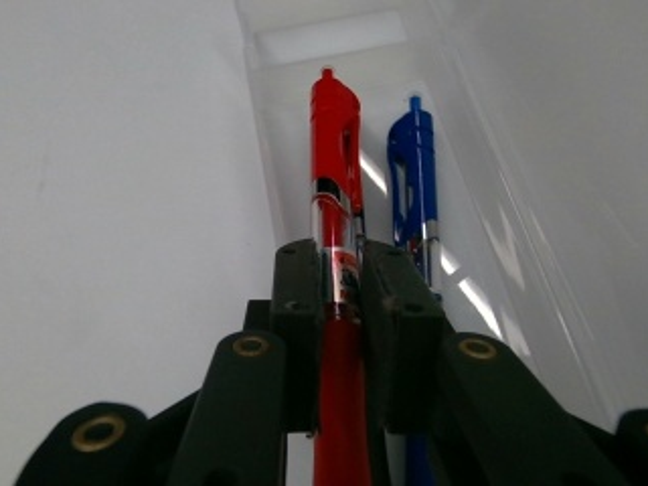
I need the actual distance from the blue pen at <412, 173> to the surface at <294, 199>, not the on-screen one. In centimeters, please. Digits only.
4.1
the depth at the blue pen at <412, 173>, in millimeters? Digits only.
150
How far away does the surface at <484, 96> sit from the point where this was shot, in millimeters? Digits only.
173
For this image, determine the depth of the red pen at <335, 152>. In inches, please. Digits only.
4.2
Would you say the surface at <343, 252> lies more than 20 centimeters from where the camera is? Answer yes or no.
no
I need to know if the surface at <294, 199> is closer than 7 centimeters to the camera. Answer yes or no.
no
